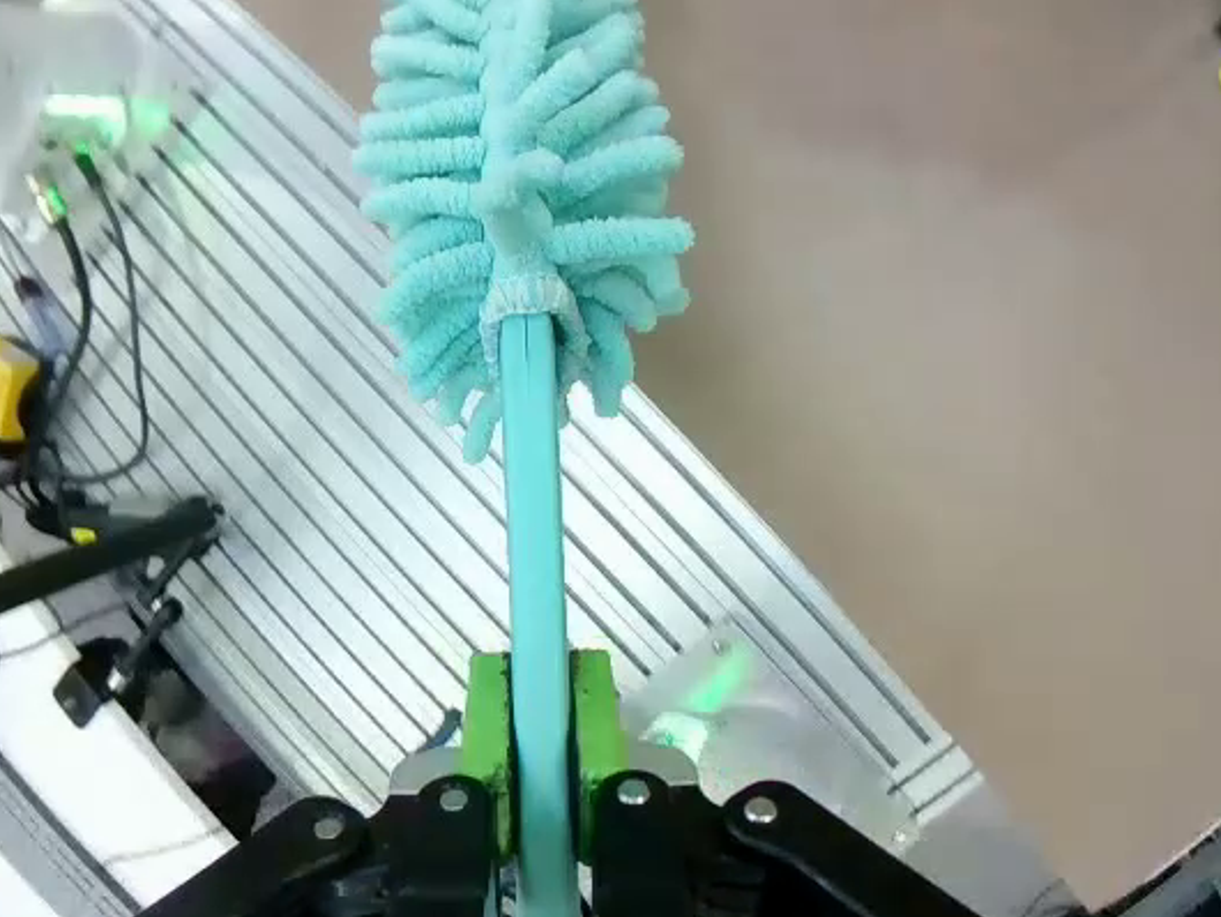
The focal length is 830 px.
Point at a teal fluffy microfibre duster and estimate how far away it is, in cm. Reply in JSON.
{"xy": [517, 153], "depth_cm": 14.1}
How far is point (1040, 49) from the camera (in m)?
0.30
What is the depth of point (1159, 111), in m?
0.29
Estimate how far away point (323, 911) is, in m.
0.10
